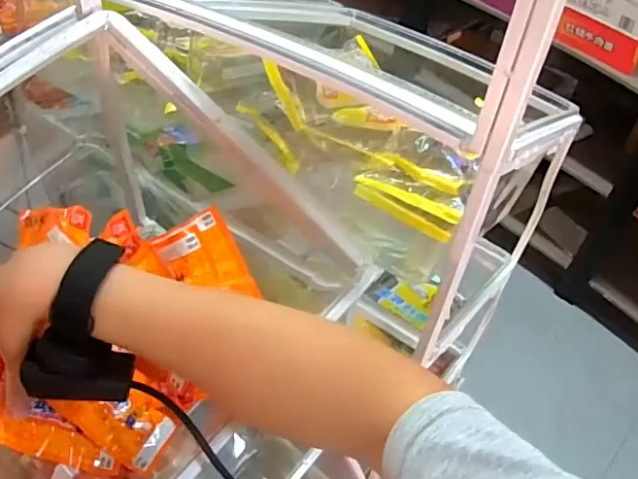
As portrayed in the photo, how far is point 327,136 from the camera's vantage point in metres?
0.57

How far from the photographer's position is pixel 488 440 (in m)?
0.28

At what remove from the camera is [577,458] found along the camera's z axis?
5.200 ft

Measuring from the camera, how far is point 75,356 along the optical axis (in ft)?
1.07

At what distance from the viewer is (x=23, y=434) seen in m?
0.37

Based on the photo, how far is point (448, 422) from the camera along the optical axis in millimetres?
298

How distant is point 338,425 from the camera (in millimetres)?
317

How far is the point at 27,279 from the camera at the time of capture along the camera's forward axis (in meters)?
0.33
